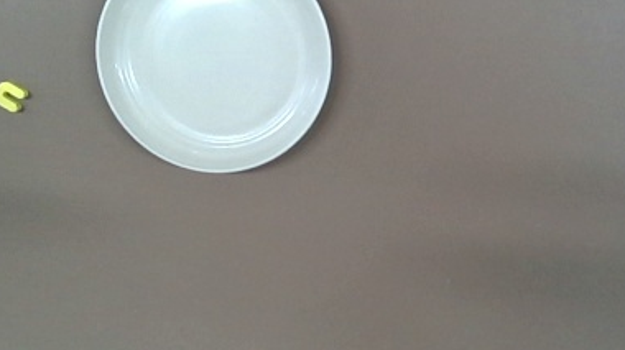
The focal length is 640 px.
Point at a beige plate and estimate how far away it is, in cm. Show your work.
Position in the image: (214, 53)
Endpoints: (96, 55), (331, 55)
Size in pixels = 331 - 96 = 235 px
Actual size ≈ 20.0 cm
Depth = focal length * actual size / size in pixels = 640 * 20.0 / 235 = 54.5 cm
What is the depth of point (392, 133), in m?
0.574
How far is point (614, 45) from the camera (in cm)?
55.5
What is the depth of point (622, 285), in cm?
60.3
